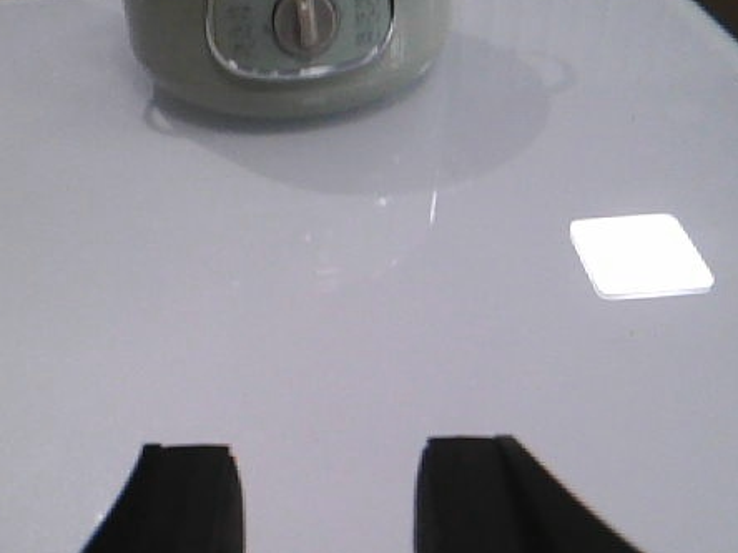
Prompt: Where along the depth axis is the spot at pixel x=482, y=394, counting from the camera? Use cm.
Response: It's roughly 39.1 centimeters from the lens.

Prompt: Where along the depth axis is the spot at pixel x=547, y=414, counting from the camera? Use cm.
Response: It's roughly 38.5 centimeters from the lens.

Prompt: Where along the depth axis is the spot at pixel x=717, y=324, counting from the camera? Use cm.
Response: It's roughly 43.4 centimeters from the lens.

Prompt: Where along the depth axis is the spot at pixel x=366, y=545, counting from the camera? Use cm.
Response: It's roughly 33.2 centimeters from the lens.

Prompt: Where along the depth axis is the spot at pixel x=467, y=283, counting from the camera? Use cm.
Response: It's roughly 45.4 centimeters from the lens.

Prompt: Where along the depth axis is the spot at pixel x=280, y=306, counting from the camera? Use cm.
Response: It's roughly 43.7 centimeters from the lens.

